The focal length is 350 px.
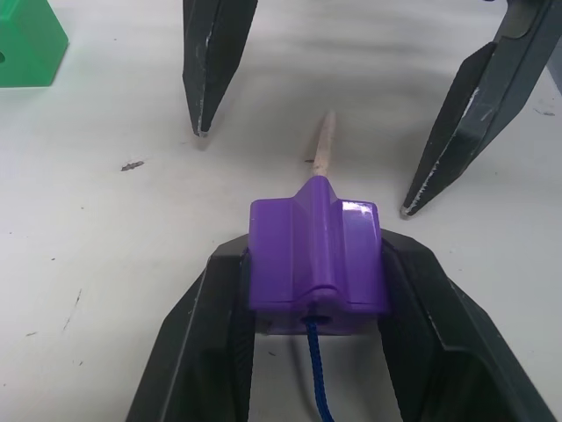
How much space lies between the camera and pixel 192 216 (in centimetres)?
10.8

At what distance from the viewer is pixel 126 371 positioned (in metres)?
0.085

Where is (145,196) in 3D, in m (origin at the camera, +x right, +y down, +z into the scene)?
(-0.044, -0.004, 0.111)

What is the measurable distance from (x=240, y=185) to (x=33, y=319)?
0.068m

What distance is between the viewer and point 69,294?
0.095 m

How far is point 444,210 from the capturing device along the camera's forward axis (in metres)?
0.111

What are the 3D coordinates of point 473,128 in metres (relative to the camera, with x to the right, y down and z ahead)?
(0.052, -0.022, 0.093)

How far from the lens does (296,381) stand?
8.5cm

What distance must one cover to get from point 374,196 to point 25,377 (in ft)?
0.353

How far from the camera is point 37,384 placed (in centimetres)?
8.4

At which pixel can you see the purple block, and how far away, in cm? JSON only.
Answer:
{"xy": [316, 256], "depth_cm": 7.1}

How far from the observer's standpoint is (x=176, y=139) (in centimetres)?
12.3

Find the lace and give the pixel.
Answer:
[318,381]

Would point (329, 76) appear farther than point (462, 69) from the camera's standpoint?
Yes

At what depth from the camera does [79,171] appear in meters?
0.116

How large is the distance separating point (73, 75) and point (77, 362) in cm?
11.5

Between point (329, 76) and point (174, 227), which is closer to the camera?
point (174, 227)

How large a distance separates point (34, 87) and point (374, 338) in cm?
15.7

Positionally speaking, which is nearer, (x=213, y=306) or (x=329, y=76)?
(x=213, y=306)
